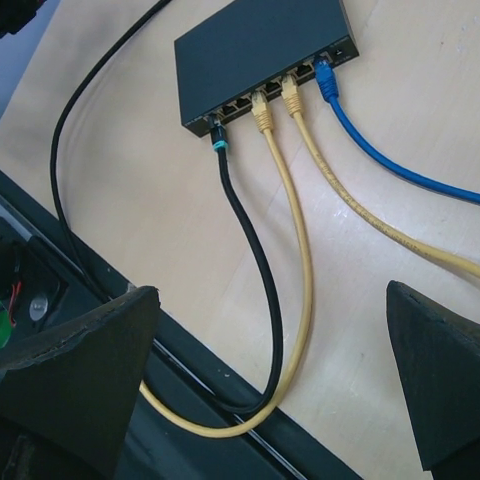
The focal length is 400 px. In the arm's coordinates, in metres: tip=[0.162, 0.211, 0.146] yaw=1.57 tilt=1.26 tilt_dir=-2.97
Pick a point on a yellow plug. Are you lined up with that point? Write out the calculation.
Yellow plug: pixel (261, 112)
Going straight down, the gripper lands at: (371, 329)
Offset right in the image ≈ -0.066 m
Offset up in the image ≈ 0.171 m
Image right, in the arm's axes = (cos(yaw), sin(yaw)) = (cos(1.57), sin(1.57)) = (0.001, 1.000)
Image up, in the arm's axes = (-sin(yaw), cos(yaw)) = (-1.000, 0.001)
Move = offset right × image right + offset up × image up = -0.066 × (0.001, 1.000) + 0.171 × (-1.000, 0.001) = (-0.171, -0.066) m
New position = tip + move = (0.162, 0.211) + (-0.171, -0.066) = (-0.009, 0.145) m
Length of the move = √((-0.171)² + (-0.066)²) = 0.183 m
Lined up (within 0.02 m)? 0.183 ≥ 0.02, so no
